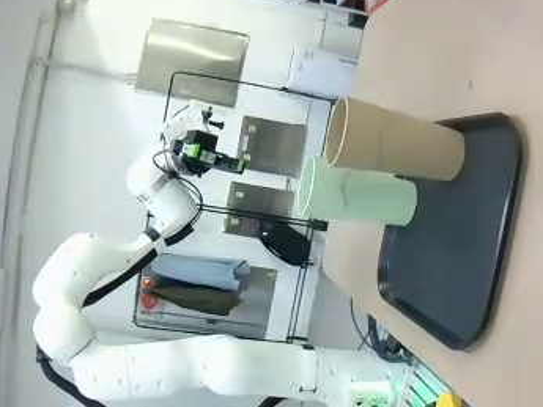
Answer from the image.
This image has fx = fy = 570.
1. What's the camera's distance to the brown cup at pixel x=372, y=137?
63.0 centimetres
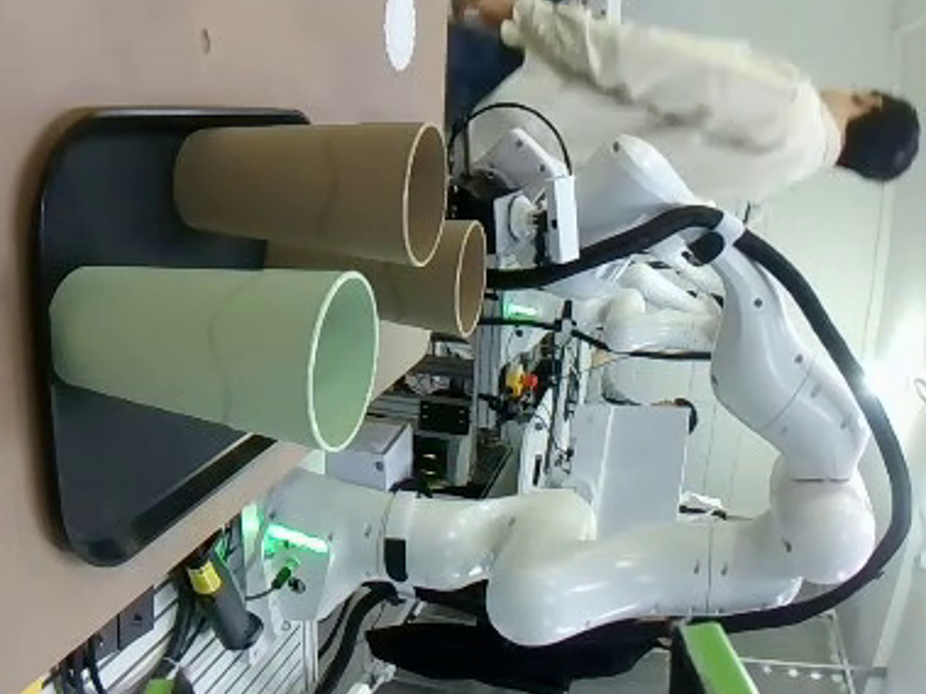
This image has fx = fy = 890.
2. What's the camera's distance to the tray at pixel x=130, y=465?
52.0 centimetres
